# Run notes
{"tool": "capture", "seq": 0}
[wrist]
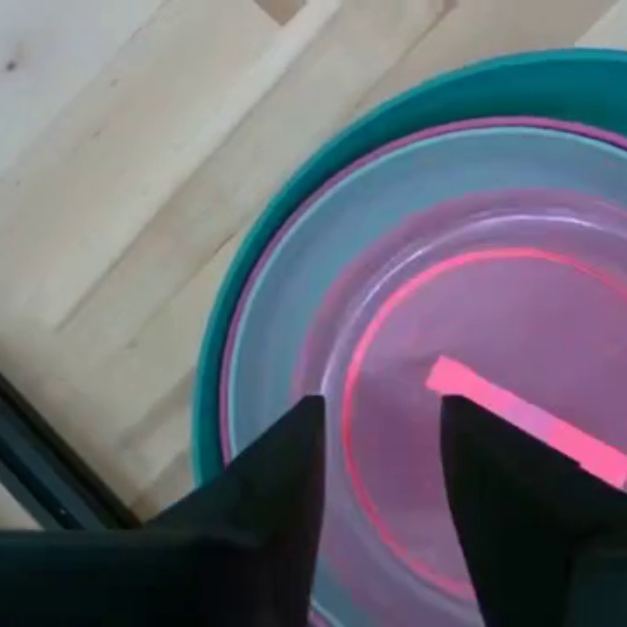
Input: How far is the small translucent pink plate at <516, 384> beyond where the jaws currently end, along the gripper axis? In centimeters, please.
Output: Around 9 centimetres to go.
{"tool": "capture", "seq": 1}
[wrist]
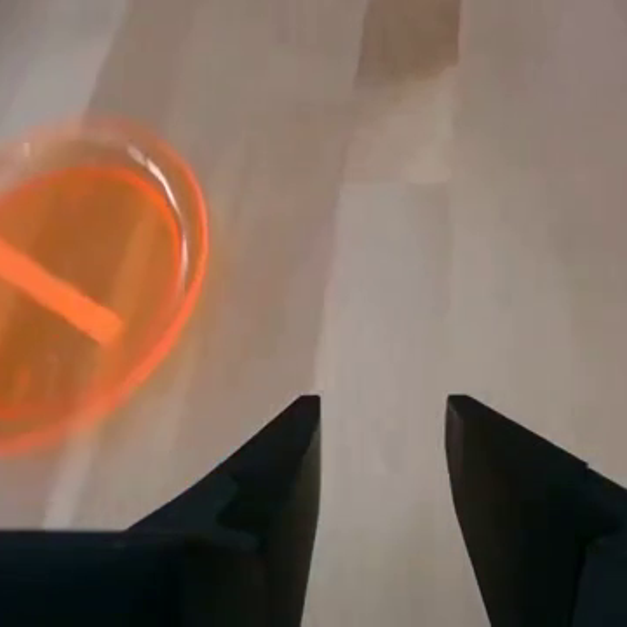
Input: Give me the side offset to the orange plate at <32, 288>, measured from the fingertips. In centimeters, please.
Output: Looks like 15 centimetres left.
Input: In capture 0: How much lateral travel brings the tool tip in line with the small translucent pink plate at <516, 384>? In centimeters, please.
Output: It's 6 centimetres right.
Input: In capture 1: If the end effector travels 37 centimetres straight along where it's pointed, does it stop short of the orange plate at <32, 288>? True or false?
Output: false
